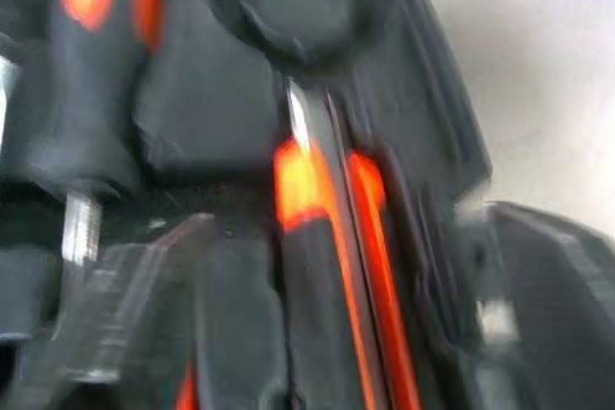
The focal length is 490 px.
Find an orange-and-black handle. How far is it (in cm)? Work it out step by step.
Pixel: (104, 25)
Edge pixels: (51, 50), (146, 62)
Size in pixels = √((146 - 51)² + (62 - 50)²) = 96 px
True size ≈ 2.6 cm
Distance = focal length · true size / size in pixels = 490 · 2.6 / 96 = 13.3 cm
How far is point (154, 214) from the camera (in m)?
0.118
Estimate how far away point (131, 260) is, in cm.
7.4
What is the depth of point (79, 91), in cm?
12.2
